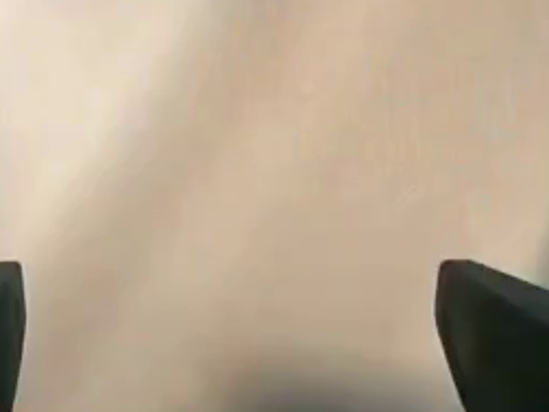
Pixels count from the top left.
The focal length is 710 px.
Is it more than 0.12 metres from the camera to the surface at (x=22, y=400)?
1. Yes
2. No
1.
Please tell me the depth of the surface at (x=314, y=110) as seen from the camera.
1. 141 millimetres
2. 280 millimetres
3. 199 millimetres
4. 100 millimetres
2.
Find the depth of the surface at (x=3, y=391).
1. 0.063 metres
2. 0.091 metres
2.
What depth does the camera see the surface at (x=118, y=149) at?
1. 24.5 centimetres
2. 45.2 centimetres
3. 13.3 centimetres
1.
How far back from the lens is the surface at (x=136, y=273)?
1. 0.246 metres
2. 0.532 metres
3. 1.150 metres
1.
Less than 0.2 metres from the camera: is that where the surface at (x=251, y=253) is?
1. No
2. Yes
1.
